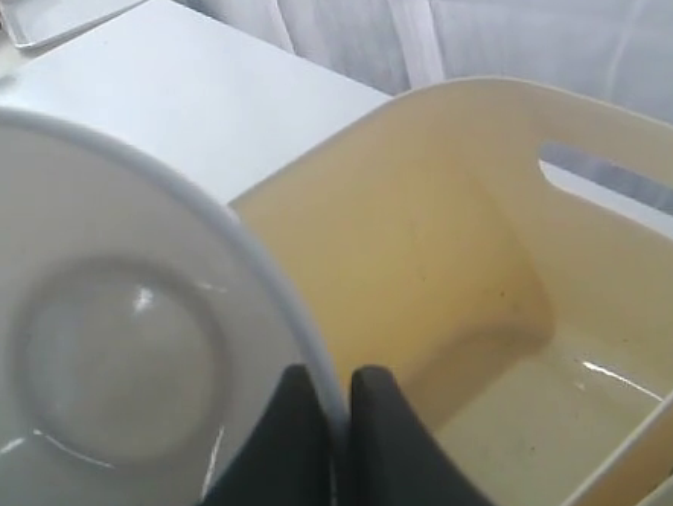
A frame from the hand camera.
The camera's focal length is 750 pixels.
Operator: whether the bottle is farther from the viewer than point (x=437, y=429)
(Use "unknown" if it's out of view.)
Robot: unknown
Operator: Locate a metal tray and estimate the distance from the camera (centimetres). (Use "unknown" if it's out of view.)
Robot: (x=76, y=0), 94.9 centimetres
